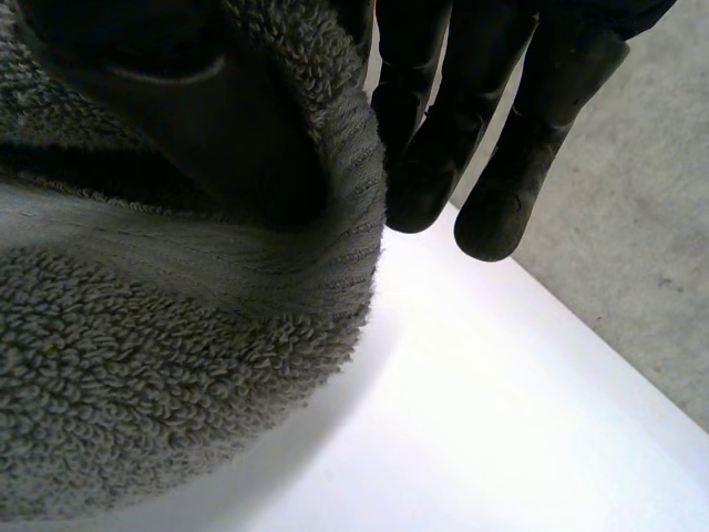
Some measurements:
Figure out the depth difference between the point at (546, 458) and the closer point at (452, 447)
0.038 meters

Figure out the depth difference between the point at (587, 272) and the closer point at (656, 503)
0.248 meters

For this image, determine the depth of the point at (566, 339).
0.496 meters

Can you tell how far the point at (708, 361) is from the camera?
0.539 meters

